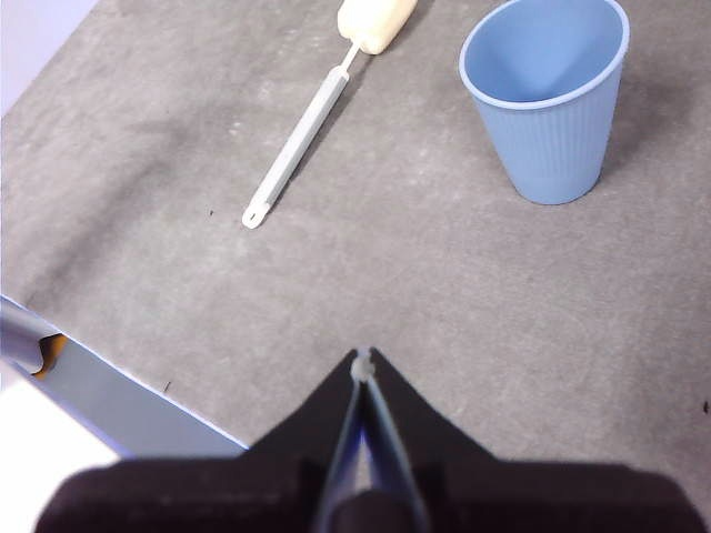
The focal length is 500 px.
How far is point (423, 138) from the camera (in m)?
0.404
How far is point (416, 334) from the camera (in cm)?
33.0
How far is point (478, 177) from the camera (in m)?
0.367
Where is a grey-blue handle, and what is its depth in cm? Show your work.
Pixel: (317, 111)
Edges: (246, 226), (343, 68)
Size in pixels = sqrt((343 - 246)**2 + (226 - 68)**2) = 185 px
Physical size ~ 16.9 cm
Distance = focal length * physical size / size in pixels = 500 * 16.9 / 185 = 45.7 cm
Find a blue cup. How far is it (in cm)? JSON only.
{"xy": [541, 60], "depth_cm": 29.8}
